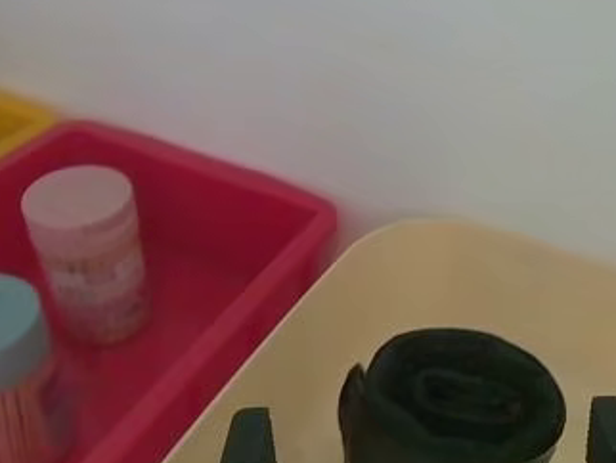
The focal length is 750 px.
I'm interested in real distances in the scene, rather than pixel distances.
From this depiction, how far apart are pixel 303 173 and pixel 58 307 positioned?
13.9cm

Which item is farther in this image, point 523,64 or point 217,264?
point 217,264

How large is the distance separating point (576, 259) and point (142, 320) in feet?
0.727

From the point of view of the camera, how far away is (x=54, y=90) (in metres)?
0.459

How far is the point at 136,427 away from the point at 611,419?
17.4 centimetres

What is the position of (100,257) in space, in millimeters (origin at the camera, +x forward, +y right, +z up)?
(362, -95, -12)

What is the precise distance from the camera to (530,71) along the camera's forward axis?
30.7 centimetres

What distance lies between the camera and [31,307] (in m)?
0.305

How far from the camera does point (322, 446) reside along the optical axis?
34.3cm

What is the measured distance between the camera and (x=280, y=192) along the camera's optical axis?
0.391 meters

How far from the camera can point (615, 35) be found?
282 mm

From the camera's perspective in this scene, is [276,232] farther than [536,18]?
Yes

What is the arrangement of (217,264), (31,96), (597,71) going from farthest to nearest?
(31,96) → (217,264) → (597,71)

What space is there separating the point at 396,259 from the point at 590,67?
125 mm

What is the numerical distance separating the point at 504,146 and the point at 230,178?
0.145 m

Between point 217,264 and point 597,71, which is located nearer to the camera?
point 597,71

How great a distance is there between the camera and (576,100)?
30.3 cm

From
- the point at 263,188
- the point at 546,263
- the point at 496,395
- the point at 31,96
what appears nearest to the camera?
the point at 496,395

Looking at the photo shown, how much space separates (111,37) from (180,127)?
5.7 cm

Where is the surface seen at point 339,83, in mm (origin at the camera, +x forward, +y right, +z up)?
(358, 16, 70)

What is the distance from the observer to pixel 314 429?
346 millimetres

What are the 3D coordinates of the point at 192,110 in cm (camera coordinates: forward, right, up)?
(41.4, -6.0, 6.4)

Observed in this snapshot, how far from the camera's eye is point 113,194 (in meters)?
0.366
